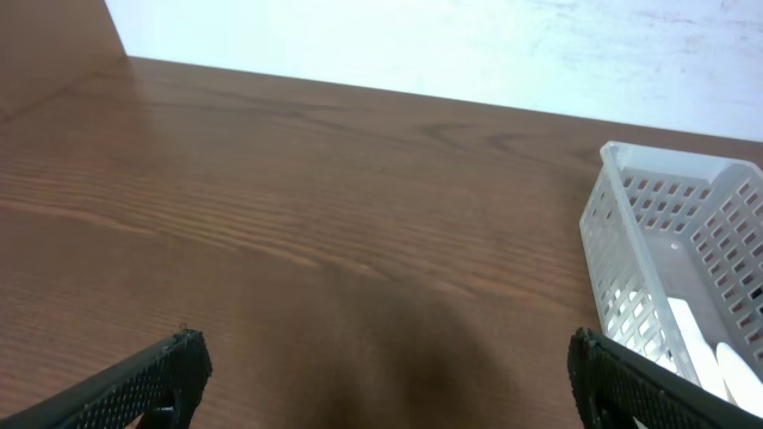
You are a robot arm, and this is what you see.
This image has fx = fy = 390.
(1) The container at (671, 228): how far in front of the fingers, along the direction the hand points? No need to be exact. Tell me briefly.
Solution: Close to 0.27 m.
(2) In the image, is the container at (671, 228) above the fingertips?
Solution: Yes.
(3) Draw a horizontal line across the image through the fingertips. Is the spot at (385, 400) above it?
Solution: No.
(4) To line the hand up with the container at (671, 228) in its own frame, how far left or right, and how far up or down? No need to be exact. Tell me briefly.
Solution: You'd move 0.29 m to the right and 0.11 m down.
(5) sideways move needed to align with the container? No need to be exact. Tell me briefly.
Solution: Approximately 0.29 m to the right.
